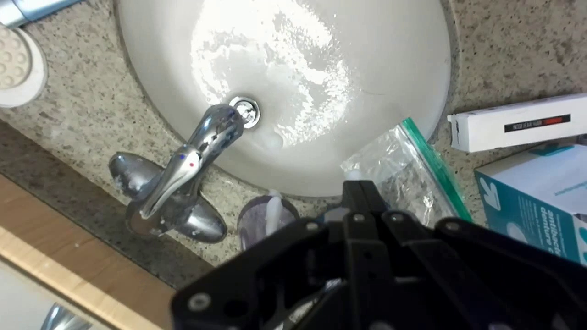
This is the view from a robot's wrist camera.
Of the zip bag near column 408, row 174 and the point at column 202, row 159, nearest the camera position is the point at column 202, row 159.
